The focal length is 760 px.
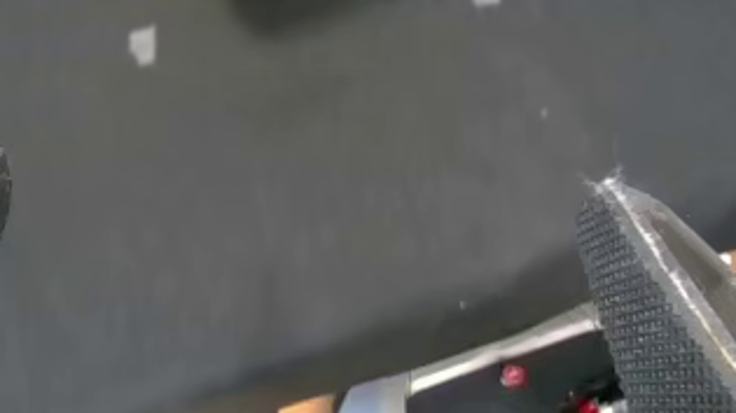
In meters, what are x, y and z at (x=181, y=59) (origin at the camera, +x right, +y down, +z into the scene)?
(-0.128, -0.101, 0.510)

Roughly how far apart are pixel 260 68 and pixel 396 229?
14.4 centimetres

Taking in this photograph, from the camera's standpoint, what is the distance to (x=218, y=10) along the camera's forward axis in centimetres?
52.8

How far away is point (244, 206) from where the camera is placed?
47.5 cm

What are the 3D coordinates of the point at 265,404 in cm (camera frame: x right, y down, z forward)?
(-6.2, 11.9, 44.1)

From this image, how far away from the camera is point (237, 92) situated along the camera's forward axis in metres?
0.506

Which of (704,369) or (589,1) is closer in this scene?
(704,369)

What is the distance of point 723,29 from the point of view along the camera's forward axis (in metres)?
0.568

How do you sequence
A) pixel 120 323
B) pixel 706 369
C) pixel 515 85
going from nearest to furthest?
1. pixel 706 369
2. pixel 120 323
3. pixel 515 85

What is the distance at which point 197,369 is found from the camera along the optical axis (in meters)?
0.431

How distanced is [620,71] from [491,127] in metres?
0.097

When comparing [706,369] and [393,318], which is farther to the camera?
[393,318]

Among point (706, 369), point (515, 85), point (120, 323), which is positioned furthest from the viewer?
point (515, 85)

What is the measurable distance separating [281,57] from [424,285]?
183mm

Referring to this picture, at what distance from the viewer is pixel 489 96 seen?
0.528 metres

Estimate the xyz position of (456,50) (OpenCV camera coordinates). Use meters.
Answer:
(0.056, -0.105, 0.538)

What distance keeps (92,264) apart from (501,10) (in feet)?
1.071

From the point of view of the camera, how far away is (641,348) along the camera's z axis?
10.9 centimetres

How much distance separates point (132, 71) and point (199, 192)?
0.337 ft

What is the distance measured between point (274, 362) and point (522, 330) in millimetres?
152

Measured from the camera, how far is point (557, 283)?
1.598 feet

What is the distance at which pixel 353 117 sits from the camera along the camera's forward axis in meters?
0.509
